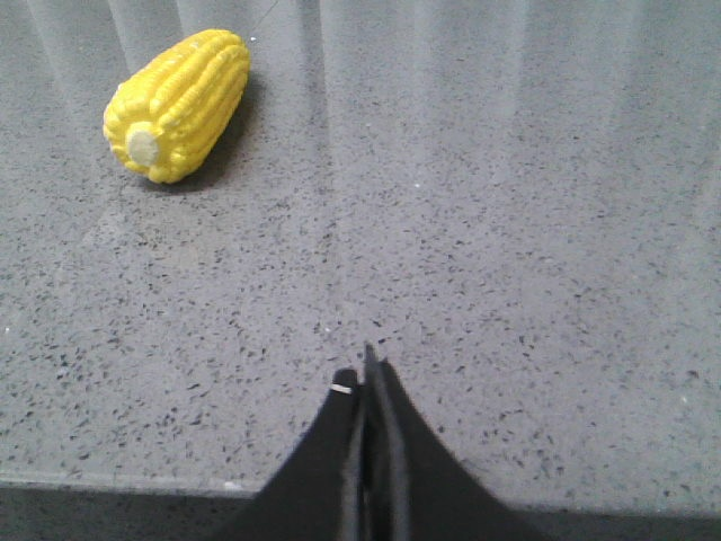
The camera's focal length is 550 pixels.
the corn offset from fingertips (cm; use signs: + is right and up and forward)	(-9, 4, 16)
